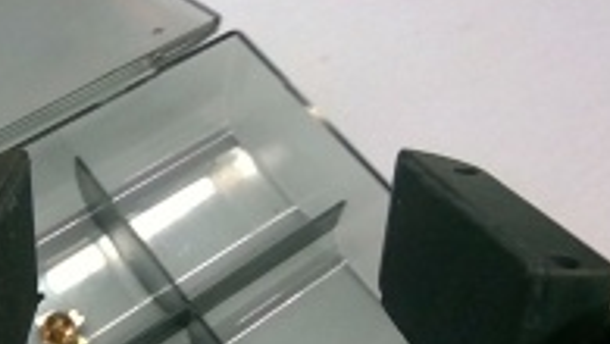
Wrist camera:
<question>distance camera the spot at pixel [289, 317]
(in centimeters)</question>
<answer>Somewhere near 21.8 centimeters.</answer>
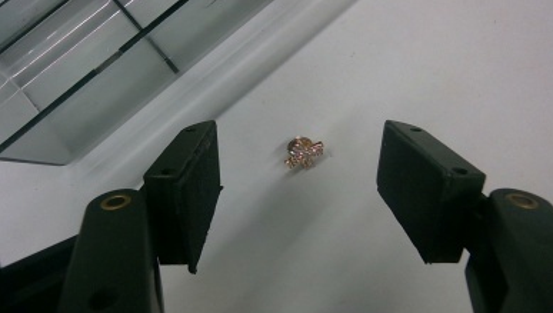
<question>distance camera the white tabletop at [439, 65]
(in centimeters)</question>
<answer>Somewhere near 14.3 centimeters.</answer>
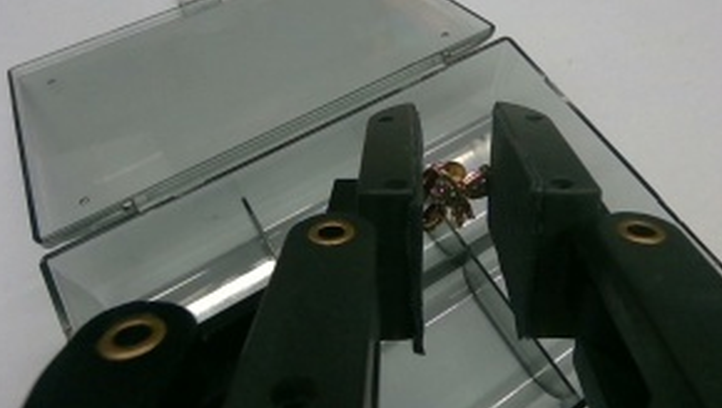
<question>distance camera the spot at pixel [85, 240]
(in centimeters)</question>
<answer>Somewhere near 17.9 centimeters.</answer>
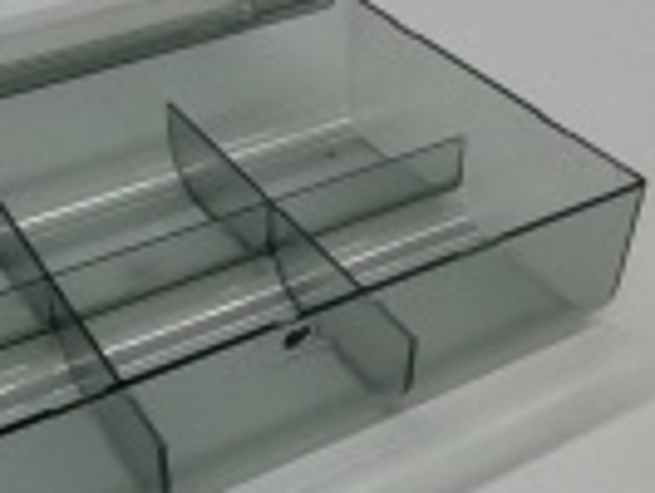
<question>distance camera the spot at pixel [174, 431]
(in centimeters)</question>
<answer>Somewhere near 20.5 centimeters.</answer>
